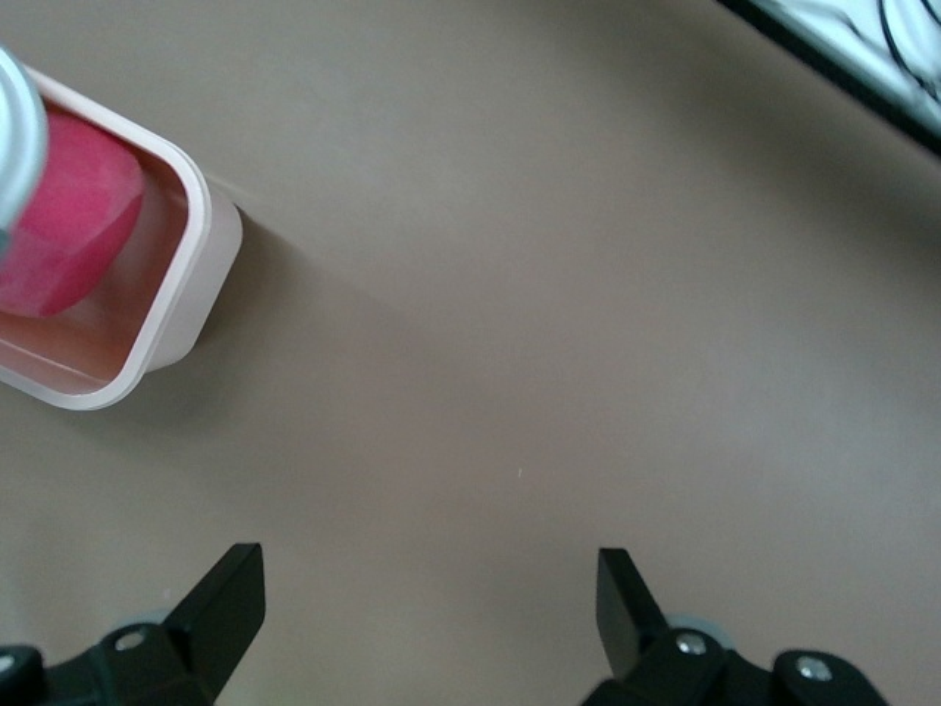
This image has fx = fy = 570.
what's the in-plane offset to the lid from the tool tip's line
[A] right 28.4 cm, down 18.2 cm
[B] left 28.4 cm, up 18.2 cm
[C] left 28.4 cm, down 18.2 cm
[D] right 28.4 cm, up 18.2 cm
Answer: B
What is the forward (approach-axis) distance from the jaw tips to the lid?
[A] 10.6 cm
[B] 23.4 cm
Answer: B
